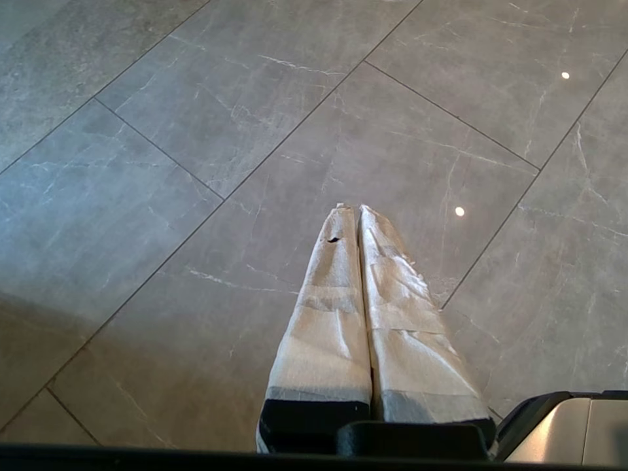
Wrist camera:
**Between the point at column 57, row 275 and the point at column 470, row 28, which is further from where the shot was taken?**
point at column 470, row 28

**Can you tell how far the point at column 224, row 279 is from the camera, in cm? No need to be exact. Digits only.**
71

**How far does the point at column 226, row 250 lie from the point of view of this shot, in cm? No need to be exact. Digits only.**
73

